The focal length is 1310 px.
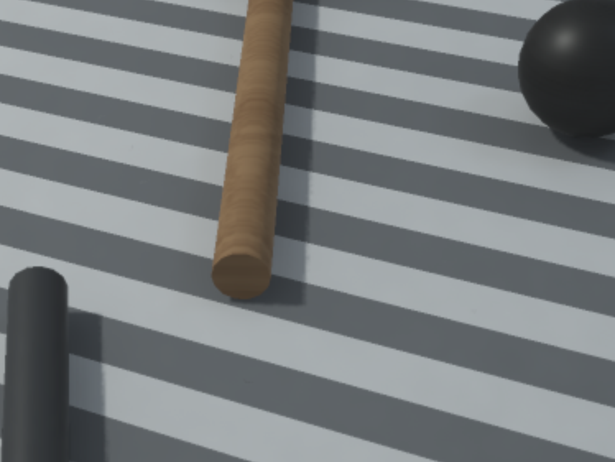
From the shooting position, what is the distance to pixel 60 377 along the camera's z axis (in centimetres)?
48.9

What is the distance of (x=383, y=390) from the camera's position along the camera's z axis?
512 millimetres

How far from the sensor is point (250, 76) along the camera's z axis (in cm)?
65.1

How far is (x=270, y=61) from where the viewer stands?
66.2cm

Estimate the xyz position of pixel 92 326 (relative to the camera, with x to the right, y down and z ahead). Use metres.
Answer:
(-0.089, 0.040, 0.542)

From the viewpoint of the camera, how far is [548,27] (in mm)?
618

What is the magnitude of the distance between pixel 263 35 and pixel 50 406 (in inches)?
10.87

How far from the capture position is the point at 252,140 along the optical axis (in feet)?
1.99

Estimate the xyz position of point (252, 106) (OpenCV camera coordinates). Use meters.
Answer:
(-0.026, -0.060, 0.628)

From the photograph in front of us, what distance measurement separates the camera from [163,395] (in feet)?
1.67

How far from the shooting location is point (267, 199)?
0.57m

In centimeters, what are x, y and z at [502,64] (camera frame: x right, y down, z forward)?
(10.3, -8.7, 70.4)

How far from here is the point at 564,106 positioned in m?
0.61
